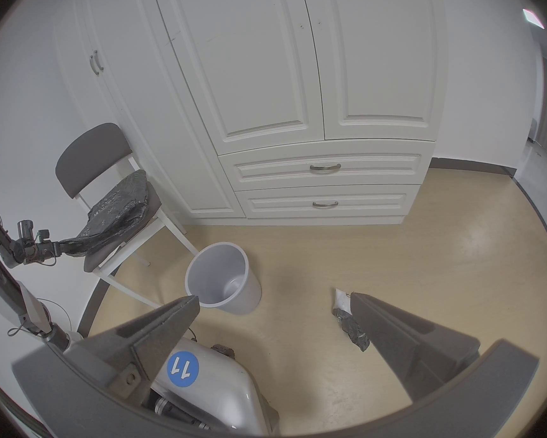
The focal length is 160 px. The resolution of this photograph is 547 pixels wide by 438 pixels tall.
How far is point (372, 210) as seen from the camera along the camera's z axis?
0.671 metres

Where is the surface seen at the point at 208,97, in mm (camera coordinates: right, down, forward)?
(-209, -391, 429)

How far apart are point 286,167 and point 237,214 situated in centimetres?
39.7

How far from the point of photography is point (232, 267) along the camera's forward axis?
65.8 centimetres

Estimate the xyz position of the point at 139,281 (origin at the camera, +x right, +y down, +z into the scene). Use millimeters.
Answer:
(-838, 396, 808)

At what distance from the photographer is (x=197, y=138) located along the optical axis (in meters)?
0.550

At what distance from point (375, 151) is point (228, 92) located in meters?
0.505

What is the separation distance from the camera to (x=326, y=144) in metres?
0.492

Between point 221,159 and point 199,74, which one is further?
point 221,159

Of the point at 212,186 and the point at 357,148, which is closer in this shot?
the point at 357,148

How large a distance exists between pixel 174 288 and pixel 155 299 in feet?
0.452

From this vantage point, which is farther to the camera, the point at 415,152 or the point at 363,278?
the point at 363,278

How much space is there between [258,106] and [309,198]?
410mm

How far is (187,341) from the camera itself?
364mm

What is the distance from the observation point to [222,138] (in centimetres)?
54.0

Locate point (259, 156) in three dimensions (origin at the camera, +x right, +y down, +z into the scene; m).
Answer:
(-0.052, -0.228, 0.578)

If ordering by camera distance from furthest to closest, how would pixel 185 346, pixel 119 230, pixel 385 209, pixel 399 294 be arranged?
pixel 385 209 > pixel 399 294 > pixel 119 230 > pixel 185 346

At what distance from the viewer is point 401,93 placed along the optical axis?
0.319 m

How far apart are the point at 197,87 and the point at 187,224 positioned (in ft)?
2.877

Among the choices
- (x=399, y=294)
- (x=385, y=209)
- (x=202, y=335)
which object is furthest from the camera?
(x=385, y=209)

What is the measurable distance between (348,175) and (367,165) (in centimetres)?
7.5

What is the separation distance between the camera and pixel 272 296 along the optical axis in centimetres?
63.7

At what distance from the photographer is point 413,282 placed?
1.714 feet
